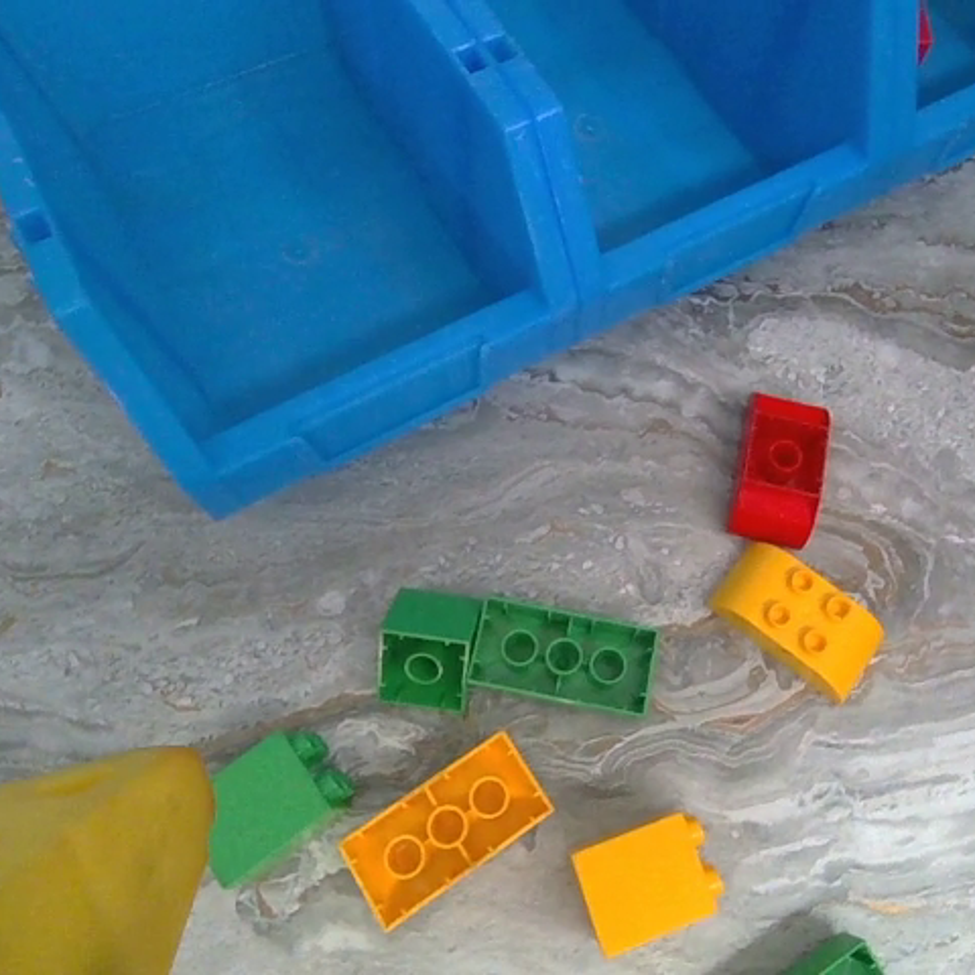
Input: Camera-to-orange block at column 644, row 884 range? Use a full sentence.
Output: The camera sees the orange block at column 644, row 884 at a depth of 249 mm.
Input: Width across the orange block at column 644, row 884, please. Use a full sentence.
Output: From the image, the width of the orange block at column 644, row 884 is estimated at 39 mm.
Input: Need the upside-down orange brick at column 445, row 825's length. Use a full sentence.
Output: The true length of the upside-down orange brick at column 445, row 825, not its pixel size, is 64 mm.
